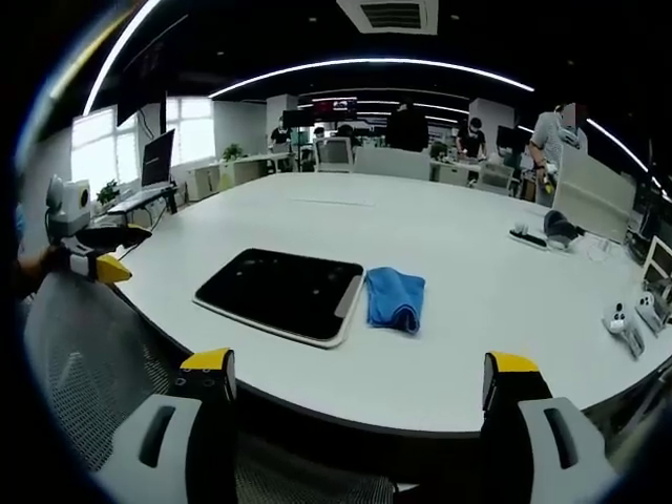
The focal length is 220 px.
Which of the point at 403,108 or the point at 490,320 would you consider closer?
the point at 490,320

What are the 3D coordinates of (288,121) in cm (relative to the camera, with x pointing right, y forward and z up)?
(-118.5, 364.1, 260.5)

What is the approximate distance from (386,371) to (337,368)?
0.155 feet

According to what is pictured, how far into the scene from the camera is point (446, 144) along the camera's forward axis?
3.157 metres

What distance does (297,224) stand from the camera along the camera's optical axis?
516 mm

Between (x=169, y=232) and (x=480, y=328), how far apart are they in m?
0.767

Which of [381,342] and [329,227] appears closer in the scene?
[381,342]

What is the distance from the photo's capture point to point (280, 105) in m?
5.353

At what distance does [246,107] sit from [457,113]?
6.080m

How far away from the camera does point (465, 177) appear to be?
2542mm

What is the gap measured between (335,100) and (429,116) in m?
3.837

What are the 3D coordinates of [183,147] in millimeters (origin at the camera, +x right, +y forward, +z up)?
(-3819, 3584, 2471)

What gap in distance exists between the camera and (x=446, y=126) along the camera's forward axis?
4.999m

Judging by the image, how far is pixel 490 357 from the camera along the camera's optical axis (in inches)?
3.37

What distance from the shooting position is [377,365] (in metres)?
0.193

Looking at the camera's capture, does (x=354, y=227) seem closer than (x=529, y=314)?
No

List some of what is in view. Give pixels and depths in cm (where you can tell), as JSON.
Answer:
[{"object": "mirror", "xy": [281, 293]}, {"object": "cleaning cloth", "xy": [396, 297], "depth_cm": 24.3}]

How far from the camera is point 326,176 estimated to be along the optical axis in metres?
1.134
